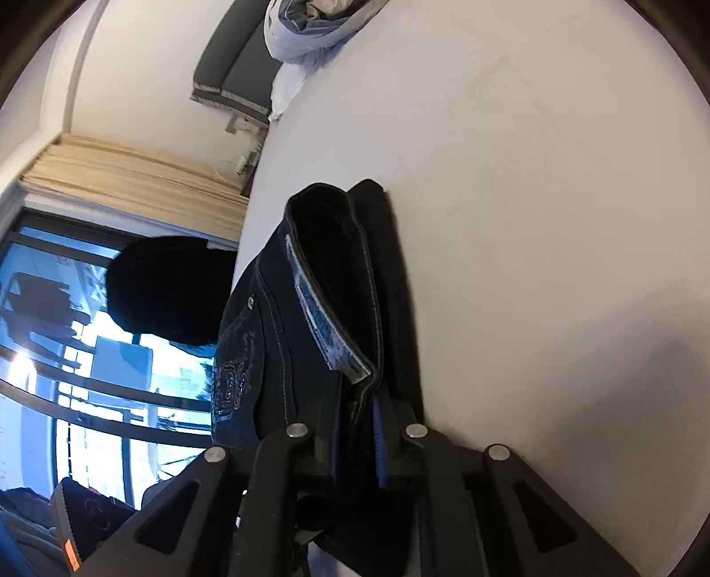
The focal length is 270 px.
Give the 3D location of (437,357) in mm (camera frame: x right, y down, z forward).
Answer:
(40, 23, 128)

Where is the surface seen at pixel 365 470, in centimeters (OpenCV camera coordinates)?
(0.4, 6.8, 10.2)

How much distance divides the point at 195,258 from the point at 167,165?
1.25 meters

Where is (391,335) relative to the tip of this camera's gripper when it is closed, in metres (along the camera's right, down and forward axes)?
(0.017, -0.024, 0.005)

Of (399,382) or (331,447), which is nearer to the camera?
(331,447)

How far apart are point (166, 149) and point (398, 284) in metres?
2.61

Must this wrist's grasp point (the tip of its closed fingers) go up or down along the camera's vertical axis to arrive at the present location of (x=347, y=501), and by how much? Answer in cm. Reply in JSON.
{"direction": "down", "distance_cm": 4.7}

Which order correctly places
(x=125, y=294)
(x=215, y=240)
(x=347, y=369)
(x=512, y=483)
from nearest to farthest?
(x=512, y=483), (x=347, y=369), (x=125, y=294), (x=215, y=240)

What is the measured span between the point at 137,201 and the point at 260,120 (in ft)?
3.45

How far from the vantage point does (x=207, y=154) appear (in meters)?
1.81

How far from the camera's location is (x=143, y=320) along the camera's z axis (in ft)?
3.31

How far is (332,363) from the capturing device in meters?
0.13

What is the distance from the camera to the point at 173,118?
1427 mm

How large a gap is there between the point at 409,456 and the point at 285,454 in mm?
37

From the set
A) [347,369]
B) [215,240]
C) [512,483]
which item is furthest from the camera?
[215,240]

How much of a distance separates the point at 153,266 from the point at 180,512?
53.83 inches

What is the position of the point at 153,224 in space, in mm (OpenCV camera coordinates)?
(-1358, -581, 1410)

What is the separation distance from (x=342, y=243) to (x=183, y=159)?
100.09 inches

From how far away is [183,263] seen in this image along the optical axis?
1.13m

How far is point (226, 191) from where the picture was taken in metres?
1.85

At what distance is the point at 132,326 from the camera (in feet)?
3.26

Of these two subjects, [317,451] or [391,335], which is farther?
[391,335]

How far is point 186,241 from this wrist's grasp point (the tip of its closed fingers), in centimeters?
145.4

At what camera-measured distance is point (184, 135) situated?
1.59 metres

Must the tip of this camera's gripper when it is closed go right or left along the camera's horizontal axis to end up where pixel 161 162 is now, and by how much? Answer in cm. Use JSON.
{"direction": "left", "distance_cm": 159.4}

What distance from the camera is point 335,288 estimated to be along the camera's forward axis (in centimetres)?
14.6

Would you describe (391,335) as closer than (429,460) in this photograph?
No
